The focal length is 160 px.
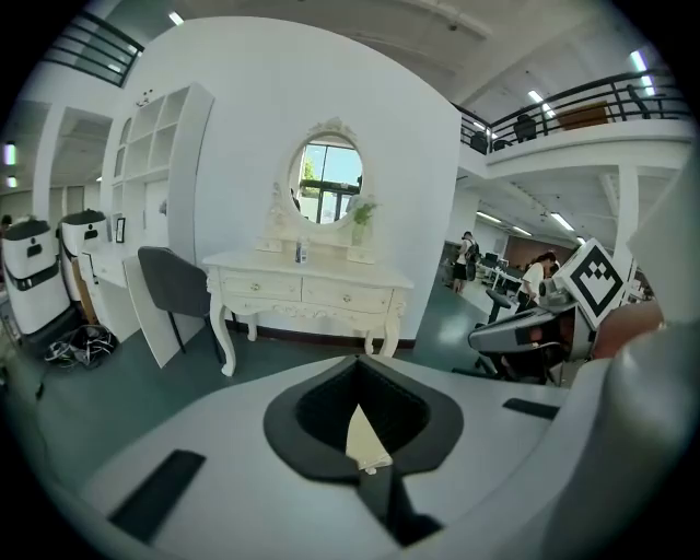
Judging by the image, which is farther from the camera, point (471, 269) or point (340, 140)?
point (471, 269)

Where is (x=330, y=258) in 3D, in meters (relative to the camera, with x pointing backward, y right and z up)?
(-0.948, -0.122, 0.104)

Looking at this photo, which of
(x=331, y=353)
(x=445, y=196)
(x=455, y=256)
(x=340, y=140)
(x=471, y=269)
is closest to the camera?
(x=340, y=140)

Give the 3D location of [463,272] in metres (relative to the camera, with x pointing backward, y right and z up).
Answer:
(-3.637, 2.742, 0.091)

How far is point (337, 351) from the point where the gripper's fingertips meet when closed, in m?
1.298

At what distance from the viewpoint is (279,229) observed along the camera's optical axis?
97.2cm

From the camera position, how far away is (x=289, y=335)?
1.271 meters

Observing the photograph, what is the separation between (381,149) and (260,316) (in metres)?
1.494

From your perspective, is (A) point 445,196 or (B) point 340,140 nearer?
(B) point 340,140

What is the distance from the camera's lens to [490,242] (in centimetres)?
482.1

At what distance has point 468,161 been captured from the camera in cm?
226.7

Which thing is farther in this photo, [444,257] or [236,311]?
[444,257]

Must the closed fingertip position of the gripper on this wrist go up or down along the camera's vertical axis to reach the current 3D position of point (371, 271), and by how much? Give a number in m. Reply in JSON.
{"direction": "up", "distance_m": 0.078}

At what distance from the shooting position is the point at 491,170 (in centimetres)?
222.7

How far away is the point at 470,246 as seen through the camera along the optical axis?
11.519 ft

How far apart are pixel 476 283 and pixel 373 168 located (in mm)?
5881

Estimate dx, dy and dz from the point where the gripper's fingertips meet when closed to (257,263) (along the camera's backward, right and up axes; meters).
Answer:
(-0.582, -0.436, 0.115)

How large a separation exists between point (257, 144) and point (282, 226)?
1.943ft

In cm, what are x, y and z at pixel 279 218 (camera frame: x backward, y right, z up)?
(-95.7, -45.3, 36.7)

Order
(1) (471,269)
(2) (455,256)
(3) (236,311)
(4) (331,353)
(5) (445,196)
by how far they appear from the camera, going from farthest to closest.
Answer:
(2) (455,256) > (1) (471,269) > (4) (331,353) > (5) (445,196) > (3) (236,311)

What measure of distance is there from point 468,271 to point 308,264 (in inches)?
164.82

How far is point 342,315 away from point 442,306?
225.1 cm

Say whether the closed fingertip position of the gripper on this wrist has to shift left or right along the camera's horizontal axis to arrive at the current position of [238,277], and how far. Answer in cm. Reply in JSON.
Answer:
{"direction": "left", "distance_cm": 50.6}

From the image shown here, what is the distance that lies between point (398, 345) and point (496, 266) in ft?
19.147

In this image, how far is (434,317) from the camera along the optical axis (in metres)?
2.041

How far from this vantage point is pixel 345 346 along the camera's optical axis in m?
1.334

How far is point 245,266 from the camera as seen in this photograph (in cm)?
63.9
